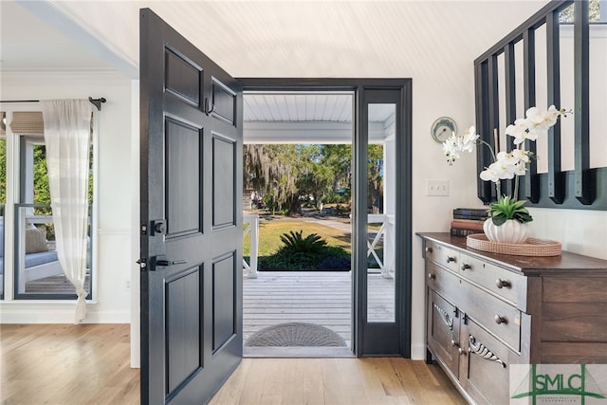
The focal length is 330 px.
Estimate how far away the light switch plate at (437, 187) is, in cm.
251.8
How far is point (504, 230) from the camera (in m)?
1.648
